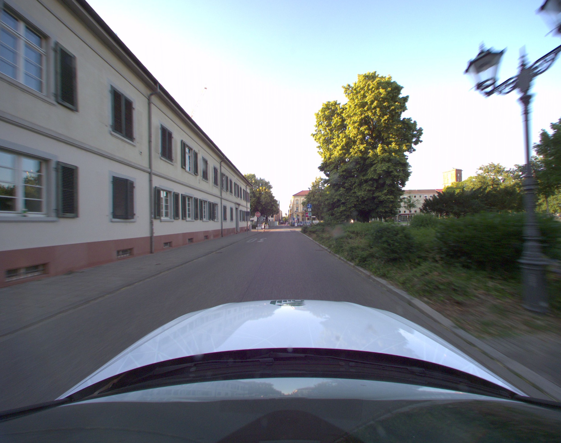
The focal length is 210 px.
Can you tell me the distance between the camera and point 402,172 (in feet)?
82.0

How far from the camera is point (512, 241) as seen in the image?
11.8ft

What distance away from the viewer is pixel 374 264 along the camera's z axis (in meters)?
5.78

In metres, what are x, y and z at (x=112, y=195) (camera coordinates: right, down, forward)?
(-6.62, -0.96, 8.09)

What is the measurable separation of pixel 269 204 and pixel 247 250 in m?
41.1

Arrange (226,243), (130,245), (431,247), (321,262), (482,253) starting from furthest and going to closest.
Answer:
(226,243) > (130,245) > (321,262) > (431,247) > (482,253)

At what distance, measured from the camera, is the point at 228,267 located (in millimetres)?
7494

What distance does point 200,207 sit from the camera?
16.4 meters

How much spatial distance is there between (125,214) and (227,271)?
5271 millimetres

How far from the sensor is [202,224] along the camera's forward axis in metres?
16.9

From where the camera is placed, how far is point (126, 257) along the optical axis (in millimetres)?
8776

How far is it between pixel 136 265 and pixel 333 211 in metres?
21.5

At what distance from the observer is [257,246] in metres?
14.0

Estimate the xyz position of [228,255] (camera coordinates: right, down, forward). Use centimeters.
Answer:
(-283, 177, 1060)

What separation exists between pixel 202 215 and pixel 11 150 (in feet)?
38.3

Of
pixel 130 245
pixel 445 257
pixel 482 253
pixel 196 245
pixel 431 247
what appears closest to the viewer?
pixel 482 253

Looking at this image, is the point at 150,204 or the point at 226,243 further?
the point at 226,243

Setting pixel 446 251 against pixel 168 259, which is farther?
pixel 168 259

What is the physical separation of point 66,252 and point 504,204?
3795cm

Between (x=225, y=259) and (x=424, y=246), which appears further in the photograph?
(x=225, y=259)

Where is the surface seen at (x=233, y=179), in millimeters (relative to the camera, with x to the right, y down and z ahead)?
(-6618, -5276, 27512)

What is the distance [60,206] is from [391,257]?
9610mm

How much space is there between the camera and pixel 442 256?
5224 mm
